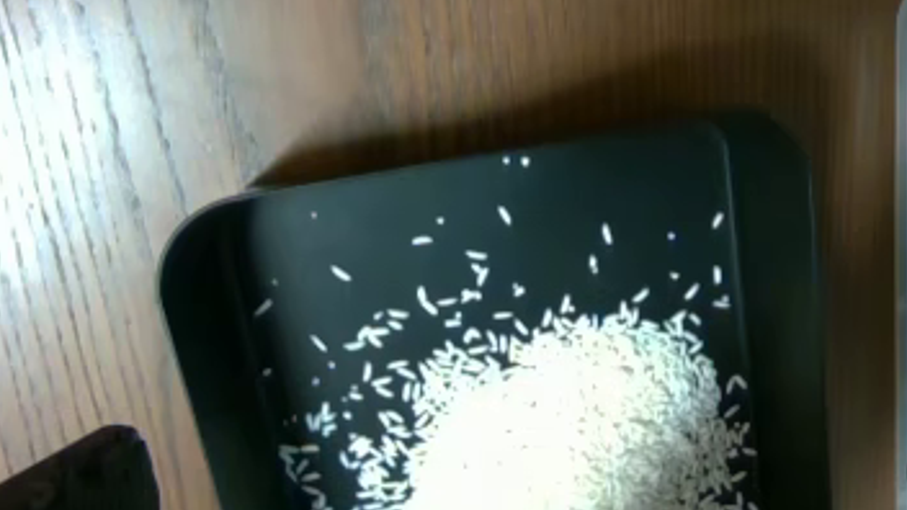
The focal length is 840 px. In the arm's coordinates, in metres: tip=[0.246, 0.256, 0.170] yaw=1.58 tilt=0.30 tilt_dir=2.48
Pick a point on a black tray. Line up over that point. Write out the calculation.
Black tray: pixel (645, 184)
Spot straight below the gripper: (421, 152)
Error right in the image: about 0.074 m
Error up in the image: about -0.013 m
Image right, in the arm's axes = (cos(yaw), sin(yaw)) = (cos(1.58), sin(1.58)) = (-0.009, 1.000)
Image up, in the arm's axes = (-sin(yaw), cos(yaw)) = (-1.000, -0.009)
Move = error right * image right + error up * image up = 0.074 * (-0.009, 1.000) + (-0.013) * (-1.000, -0.009) = (0.012, 0.074) m
Target = tip + move = (0.246, 0.256) + (0.012, 0.074) = (0.258, 0.330) m
Length of the move = sqrt(0.012^2 + 0.074^2) = 0.075 m
Lined up to begin with (within 0.02 m)? 0.075 >= 0.02, so no
